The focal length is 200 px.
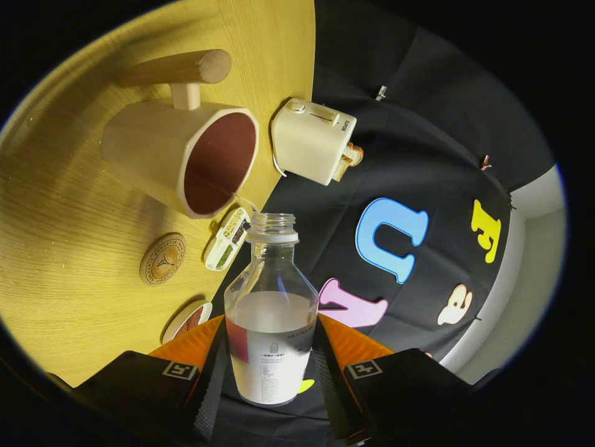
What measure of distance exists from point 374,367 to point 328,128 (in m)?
0.388

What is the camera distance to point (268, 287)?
0.333 feet

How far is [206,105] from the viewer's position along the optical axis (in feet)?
0.243

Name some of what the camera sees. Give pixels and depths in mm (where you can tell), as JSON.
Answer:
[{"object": "round coaster", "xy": [163, 258], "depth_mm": 201}, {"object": "bottle", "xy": [271, 323], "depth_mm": 94}, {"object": "small dish", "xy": [187, 320]}, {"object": "wooden table", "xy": [57, 248]}, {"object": "small divided snack tray", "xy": [227, 239], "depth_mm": 347}, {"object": "cup", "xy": [181, 155], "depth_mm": 64}]

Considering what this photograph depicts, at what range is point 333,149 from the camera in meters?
0.355

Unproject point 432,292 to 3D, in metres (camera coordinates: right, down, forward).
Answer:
(0.591, 0.323, 0.679)

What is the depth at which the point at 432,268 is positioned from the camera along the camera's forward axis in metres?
0.695

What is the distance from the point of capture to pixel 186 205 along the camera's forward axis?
7.9 centimetres

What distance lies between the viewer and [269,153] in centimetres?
43.8

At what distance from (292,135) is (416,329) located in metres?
0.937

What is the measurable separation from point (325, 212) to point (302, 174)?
245 millimetres

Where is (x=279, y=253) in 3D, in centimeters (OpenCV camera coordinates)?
(-1.0, 1.9, 10.9)

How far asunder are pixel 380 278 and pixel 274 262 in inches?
27.04

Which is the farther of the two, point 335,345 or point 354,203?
point 354,203

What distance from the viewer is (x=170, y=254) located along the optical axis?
212 millimetres

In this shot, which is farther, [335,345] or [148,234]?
[148,234]

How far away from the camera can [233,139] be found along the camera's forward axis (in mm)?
115

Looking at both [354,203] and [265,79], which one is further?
[354,203]
